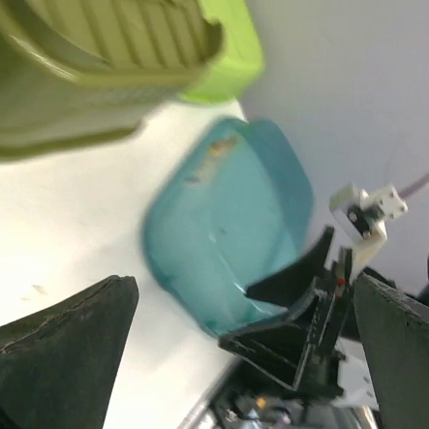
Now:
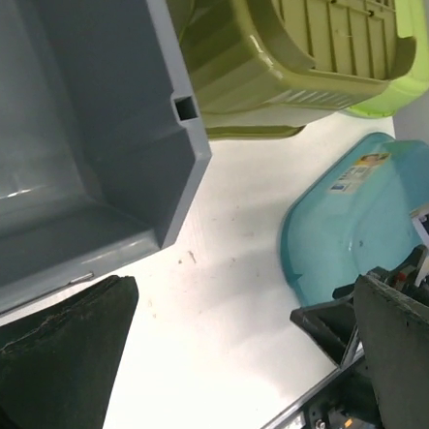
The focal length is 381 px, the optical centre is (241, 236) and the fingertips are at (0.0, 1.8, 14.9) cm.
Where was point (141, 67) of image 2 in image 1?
out of view
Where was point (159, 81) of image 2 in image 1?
out of view
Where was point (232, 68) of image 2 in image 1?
[12, 77]
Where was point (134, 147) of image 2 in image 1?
out of view
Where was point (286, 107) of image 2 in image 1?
[99, 109]
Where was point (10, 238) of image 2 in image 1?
out of view
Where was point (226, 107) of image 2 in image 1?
[28, 121]
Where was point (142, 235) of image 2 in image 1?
out of view
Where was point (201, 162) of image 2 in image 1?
out of view
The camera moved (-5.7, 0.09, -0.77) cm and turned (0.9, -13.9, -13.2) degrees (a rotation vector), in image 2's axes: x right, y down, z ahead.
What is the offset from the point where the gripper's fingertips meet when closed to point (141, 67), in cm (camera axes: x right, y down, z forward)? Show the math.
Same point in image 1: out of view, so can't triangulate
Estimated depth ≈ 22.1 cm
Right of the camera = (x − centre x) × depth ÷ focal length = (141 − 241) × 22.1 ÷ 381 = -5.8 cm
Down from the camera = (y − centre y) × depth ÷ focal length = (67 − 236) × 22.1 ÷ 381 = -9.8 cm
Offset = (right, down, depth) − fingertips = (-5.8, -9.8, 22.1) − (0.0, 1.8, 14.9) = (-5.8, -11.6, 7.2) cm
Is that point where the fingertips would close? no
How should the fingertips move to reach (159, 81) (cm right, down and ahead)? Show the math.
Same point in image 1: out of view, so can't triangulate
Estimated depth ≈ 21.3 cm
Right of the camera = (x − centre x) × depth ÷ focal length = (159 − 241) × 21.3 ÷ 381 = -4.6 cm
Down from the camera = (y − centre y) × depth ÷ focal length = (81 − 236) × 21.3 ÷ 381 = -8.7 cm
Offset = (right, down, depth) − fingertips = (-4.6, -8.7, 21.3) − (0.0, 1.8, 14.9) = (-4.6, -10.5, 6.4) cm
Is that point where the fingertips would close? no
